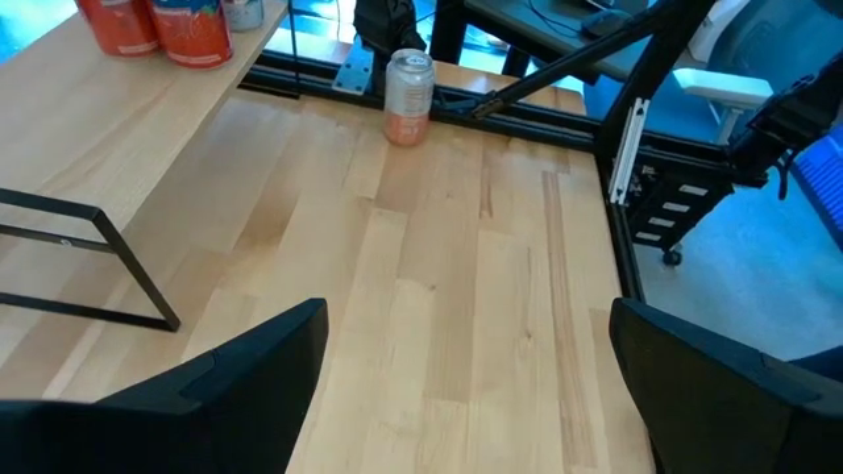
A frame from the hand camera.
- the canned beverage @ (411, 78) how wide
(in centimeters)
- The estimated width of the canned beverage @ (411, 78) is 6.1 cm.
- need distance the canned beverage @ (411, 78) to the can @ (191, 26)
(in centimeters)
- The estimated distance from the can @ (191, 26) to the canned beverage @ (411, 78) is 25.5 cm.
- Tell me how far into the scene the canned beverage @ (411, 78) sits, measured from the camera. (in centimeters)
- The camera is separated from the canned beverage @ (411, 78) by 55.4 cm.
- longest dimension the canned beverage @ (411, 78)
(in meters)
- The overall length of the canned beverage @ (411, 78) works out to 0.129 m.
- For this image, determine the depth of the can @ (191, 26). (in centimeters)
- From the lens, the can @ (191, 26) is about 40.1 cm away.
